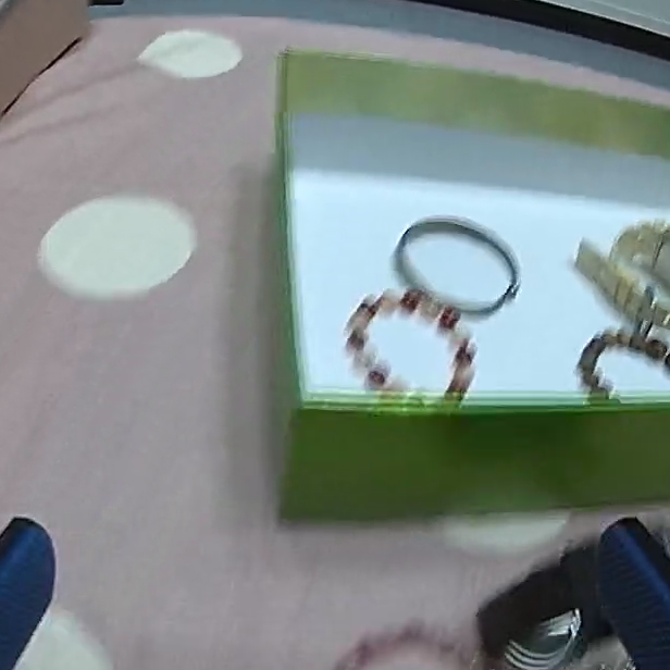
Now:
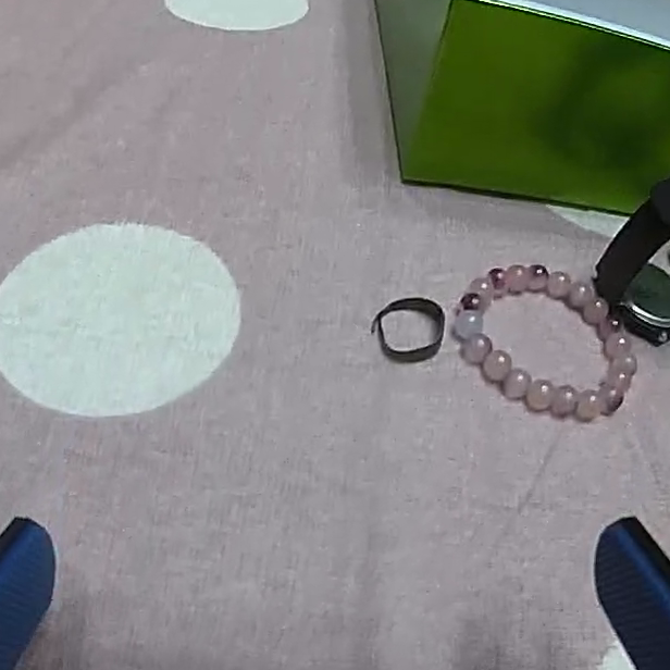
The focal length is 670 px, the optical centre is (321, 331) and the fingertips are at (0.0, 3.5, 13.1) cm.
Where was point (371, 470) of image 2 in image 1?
out of view
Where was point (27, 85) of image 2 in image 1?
out of view
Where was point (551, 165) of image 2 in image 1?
[441, 482]
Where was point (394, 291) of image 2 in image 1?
out of view
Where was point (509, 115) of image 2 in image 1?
[385, 467]
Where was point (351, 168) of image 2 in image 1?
[226, 507]
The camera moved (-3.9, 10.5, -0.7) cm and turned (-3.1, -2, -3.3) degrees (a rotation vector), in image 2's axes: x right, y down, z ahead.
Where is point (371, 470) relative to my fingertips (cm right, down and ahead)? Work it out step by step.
In image 1: out of view, so can't triangulate
Depth by eye ≈ 16.1 cm
Right of the camera = (x - centre x) × depth / focal length = (371 - 321) × 16.1 / 670 = 1.2 cm
Down from the camera = (y - centre y) × depth / focal length = (470 - 331) × 16.1 / 670 = 3.3 cm
Offset = (right, down, depth) - fingertips = (1.2, 3.3, 16.1) - (0.0, 3.5, 13.1) = (1.2, -0.2, 3.0) cm
Between the fingers? no
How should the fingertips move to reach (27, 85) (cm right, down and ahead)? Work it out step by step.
In image 1: out of view, so can't triangulate
Depth by eye ≈ 24.3 cm
Right of the camera ≈ -12.1 cm
Down from the camera ≈ -10.1 cm
Offset = (right, down, depth) - fingertips = (-12.1, -10.1, 24.3) - (0.0, 3.5, 13.1) = (-12.1, -13.6, 11.2) cm
Between the fingers? no
